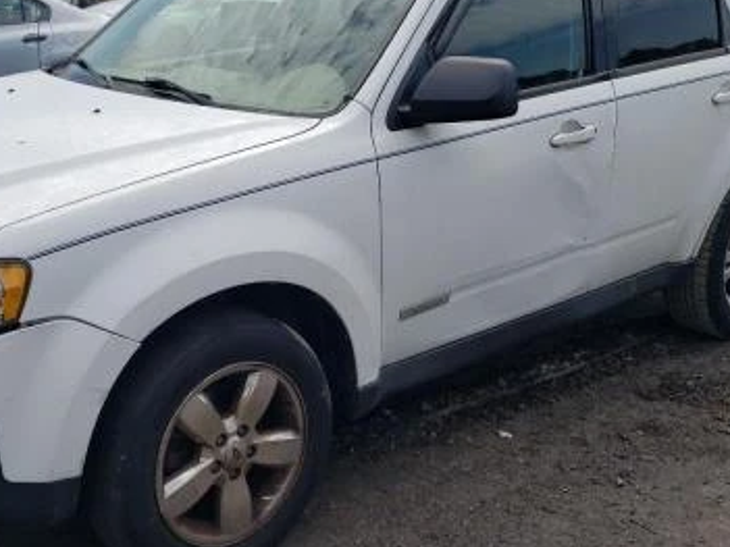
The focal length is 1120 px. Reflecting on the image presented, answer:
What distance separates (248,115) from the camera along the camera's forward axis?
338cm

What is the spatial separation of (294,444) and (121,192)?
3.04ft

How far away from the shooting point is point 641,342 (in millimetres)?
5241

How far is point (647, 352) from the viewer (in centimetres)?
512

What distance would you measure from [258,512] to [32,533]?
74cm

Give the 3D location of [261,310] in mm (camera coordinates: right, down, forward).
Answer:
(-301, 108, 3235)

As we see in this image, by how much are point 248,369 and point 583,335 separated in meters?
2.58

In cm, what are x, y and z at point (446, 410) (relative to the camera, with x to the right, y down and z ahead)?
(31, 53, 441)

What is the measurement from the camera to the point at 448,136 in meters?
3.54

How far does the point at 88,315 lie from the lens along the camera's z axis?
8.87 ft

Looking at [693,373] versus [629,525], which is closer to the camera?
[629,525]

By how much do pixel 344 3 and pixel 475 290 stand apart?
1044 mm

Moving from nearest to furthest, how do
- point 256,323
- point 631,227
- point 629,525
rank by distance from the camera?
point 256,323 < point 629,525 < point 631,227

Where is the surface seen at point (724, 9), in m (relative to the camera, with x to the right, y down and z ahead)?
(1.49, -1.10, 4.81)

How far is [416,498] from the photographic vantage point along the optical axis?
12.3ft

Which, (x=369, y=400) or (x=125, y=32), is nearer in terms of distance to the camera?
(x=369, y=400)

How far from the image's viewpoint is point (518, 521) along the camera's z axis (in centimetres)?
361

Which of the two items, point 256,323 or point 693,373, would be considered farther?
point 693,373

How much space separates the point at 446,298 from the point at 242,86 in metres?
0.95

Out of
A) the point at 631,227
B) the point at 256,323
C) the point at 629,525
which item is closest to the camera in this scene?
the point at 256,323

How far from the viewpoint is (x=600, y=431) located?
430cm

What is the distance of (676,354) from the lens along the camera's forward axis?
5099mm

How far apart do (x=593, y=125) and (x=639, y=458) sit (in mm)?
1193
